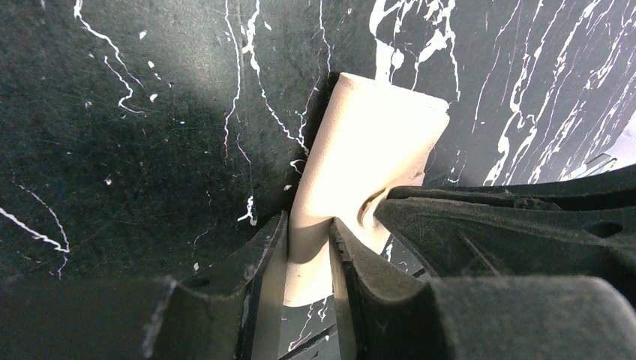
From the camera, how far is the point at column 463, row 247? (in cm) Number only.
Answer:
13.3
Tell me how far into the scene the point at column 216, row 115 sits, measured from the camera. (in cm) Number only.
Answer:
10.7
How far from the point at column 463, row 247 is the point at column 175, row 262? (in cm) Number only.
Answer:
11.6
Find the distance between the point at column 521, row 114 and the camera. (in cm) Number only.
Answer:
24.4
How do the point at column 227, row 139 and the point at column 154, row 84 compare, which is closer to the camera?
Answer:
point at column 154, row 84
What's the distance from my viewpoint to the point at column 104, row 181? (in cm) Number only.
Answer:
9.7
What distance separates the point at column 175, row 262 from the camera? (in cm) Number only.
Answer:
12.7
